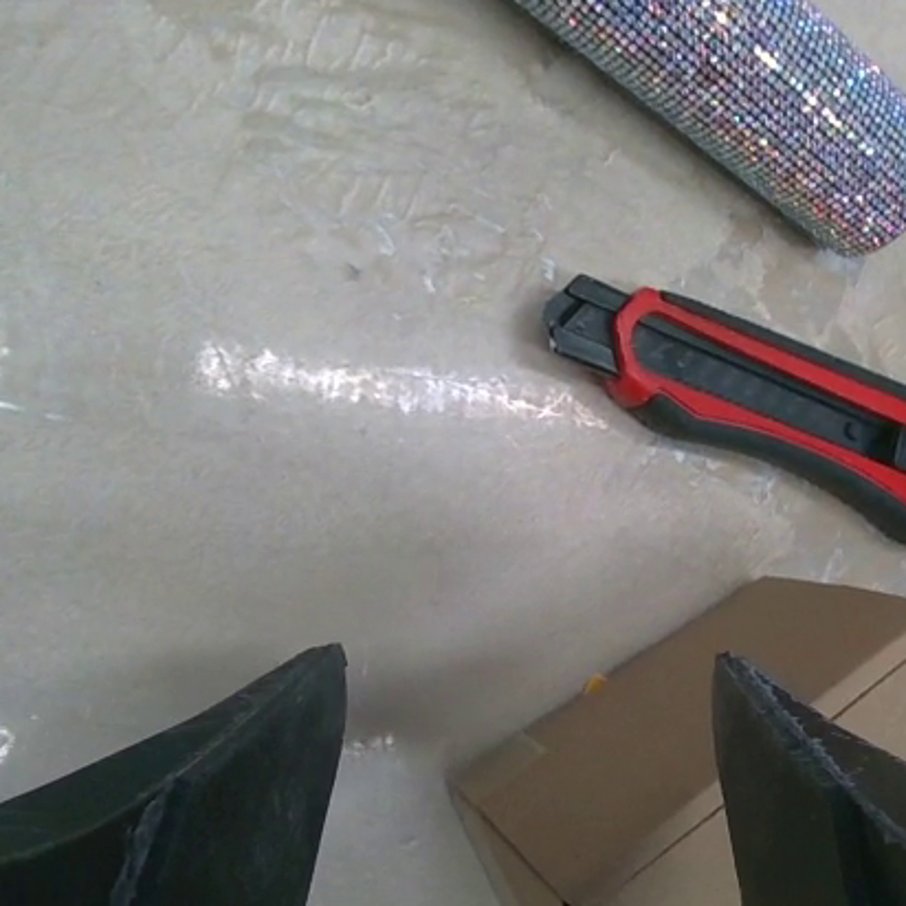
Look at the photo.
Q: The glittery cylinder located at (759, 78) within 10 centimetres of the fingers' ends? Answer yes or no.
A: no
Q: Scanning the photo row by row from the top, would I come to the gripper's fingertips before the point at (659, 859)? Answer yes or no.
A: yes
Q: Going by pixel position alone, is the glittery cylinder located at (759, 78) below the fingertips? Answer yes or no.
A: no
